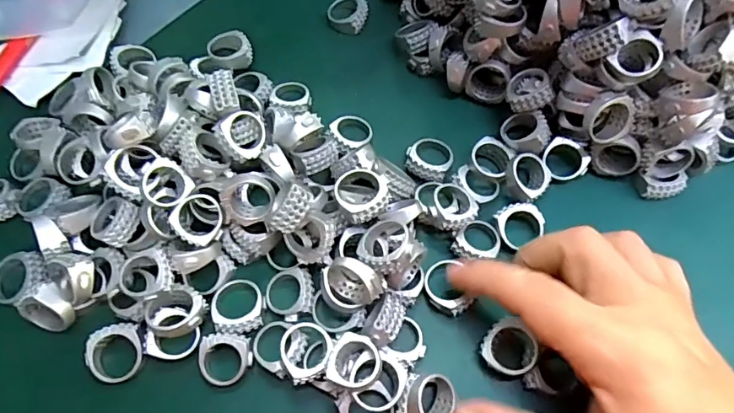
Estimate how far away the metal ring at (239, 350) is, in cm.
22.4
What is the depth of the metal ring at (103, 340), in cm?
22.4
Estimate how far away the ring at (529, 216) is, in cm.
25.1
